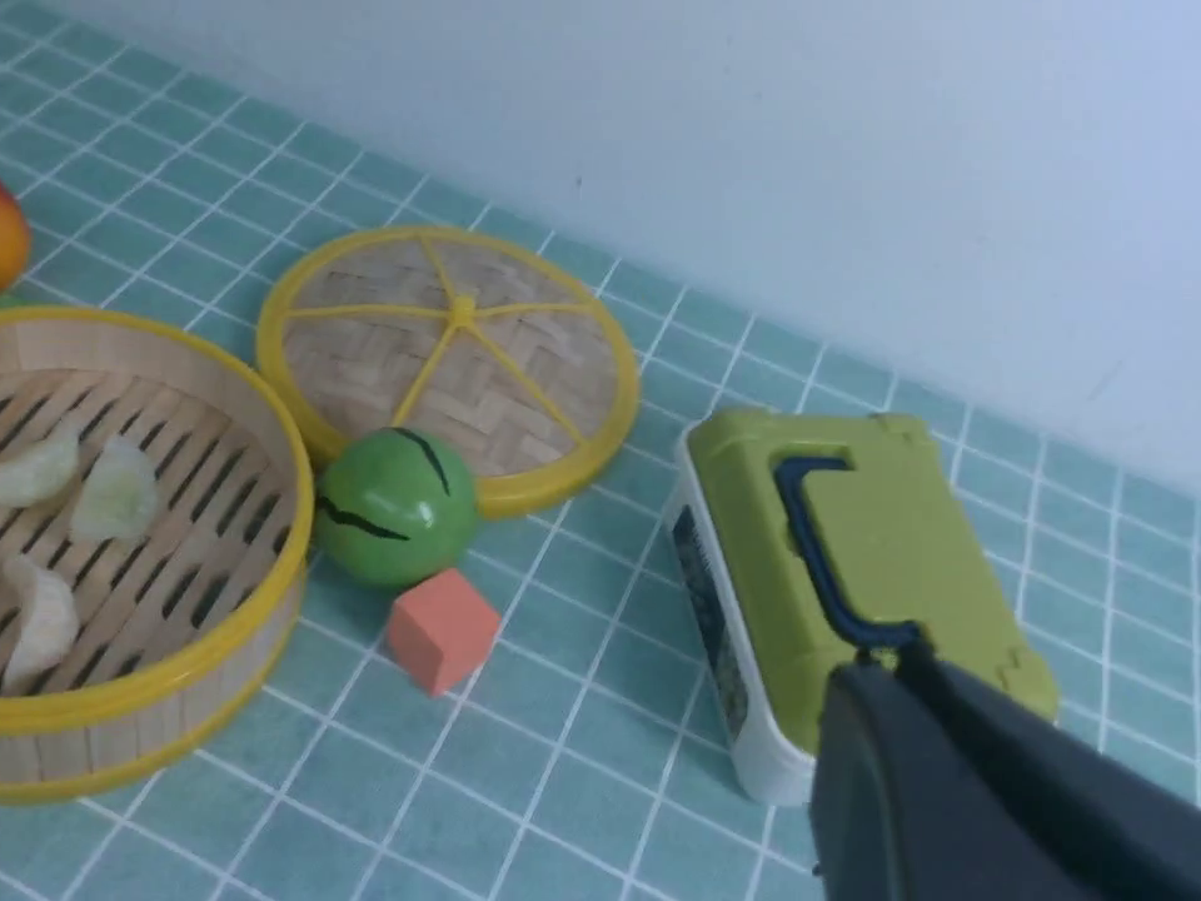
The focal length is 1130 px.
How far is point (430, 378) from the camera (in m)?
0.58
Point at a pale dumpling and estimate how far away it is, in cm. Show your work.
Position in the image: (51, 623)
Edges: (41, 567), (41, 672)
Size in the image = 672 − 567 = 105 px
Actual size ≈ 4.3 cm
Depth = focal length × actual size ÷ size in the image = 1130 × 4.3 ÷ 105 = 46.3 cm
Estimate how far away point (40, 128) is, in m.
0.72
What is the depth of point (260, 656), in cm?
47.9
